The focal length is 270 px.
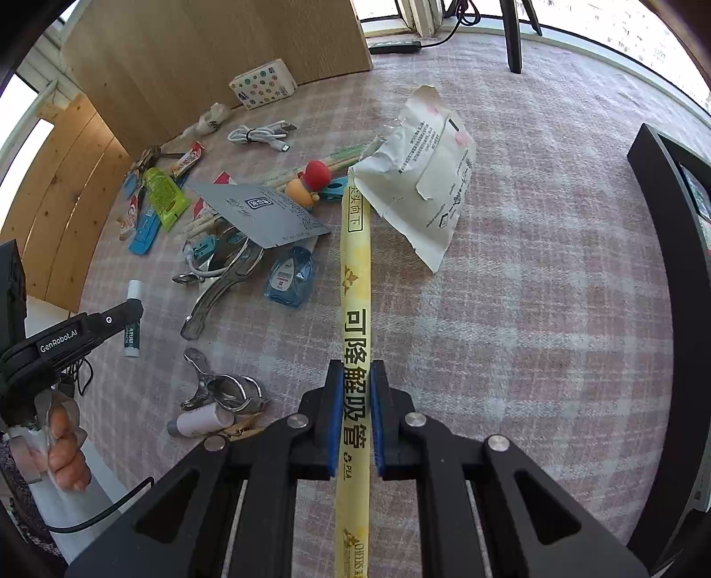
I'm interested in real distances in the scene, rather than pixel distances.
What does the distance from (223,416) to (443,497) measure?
0.512 ft

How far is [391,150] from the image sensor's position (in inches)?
4.61

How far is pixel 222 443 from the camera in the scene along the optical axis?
62mm

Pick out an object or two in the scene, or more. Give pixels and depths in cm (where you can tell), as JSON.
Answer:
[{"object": "grey card", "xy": [262, 212], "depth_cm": 14.5}, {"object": "black container", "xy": [667, 212]}, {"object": "lip balm", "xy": [131, 332], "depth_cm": 16.7}, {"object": "long yellow straw wrapper", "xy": [355, 289], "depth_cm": 11.7}, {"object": "blue floss box", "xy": [289, 276], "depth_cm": 16.4}, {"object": "torn white pouch", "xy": [423, 178], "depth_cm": 12.7}]

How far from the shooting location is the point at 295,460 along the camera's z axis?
2.52 inches

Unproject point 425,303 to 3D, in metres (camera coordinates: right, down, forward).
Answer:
(0.039, 0.004, 0.152)

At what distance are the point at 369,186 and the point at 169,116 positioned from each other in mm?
454

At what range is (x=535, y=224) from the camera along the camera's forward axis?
144mm

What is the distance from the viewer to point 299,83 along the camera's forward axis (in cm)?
26.7

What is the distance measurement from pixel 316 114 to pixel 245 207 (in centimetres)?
16.7

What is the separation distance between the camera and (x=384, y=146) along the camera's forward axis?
0.382 feet

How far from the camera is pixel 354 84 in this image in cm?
23.7

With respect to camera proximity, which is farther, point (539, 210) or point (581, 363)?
point (539, 210)

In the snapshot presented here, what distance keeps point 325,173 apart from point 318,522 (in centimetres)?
23.2

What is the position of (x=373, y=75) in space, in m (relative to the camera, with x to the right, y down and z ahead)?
(0.020, -0.250, 0.235)

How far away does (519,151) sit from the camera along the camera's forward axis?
16.0 centimetres

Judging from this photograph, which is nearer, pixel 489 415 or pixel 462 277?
pixel 489 415

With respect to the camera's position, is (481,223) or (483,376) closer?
(483,376)
